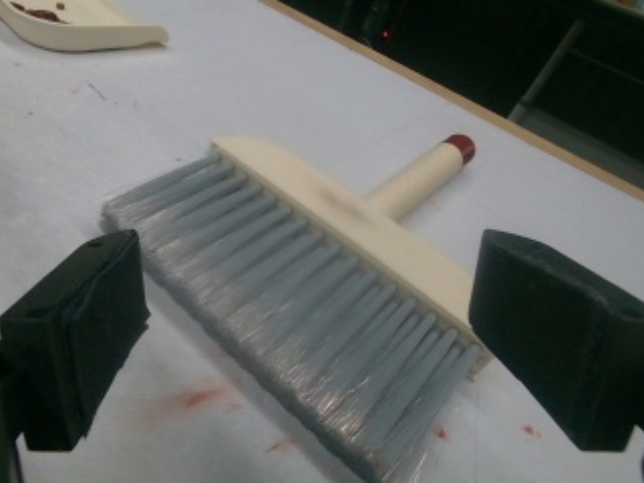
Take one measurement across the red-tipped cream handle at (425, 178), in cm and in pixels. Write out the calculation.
True size ≈ 2.2 cm
Endpoints: (412, 161), (434, 190)
Size in pixels = √((434 − 412)² + (190 − 161)²) = 36 px
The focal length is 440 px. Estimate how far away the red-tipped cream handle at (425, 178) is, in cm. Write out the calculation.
Depth = focal length × true size / size in pixels = 440 × 2.2 / 36 = 26.9 cm
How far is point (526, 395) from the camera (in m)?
0.180
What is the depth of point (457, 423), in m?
0.162
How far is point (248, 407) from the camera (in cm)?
14.6
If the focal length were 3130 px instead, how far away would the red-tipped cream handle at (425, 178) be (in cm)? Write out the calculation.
Depth = focal length × true size / size in pixels = 3130 × 2.2 / 36 = 191.3 cm
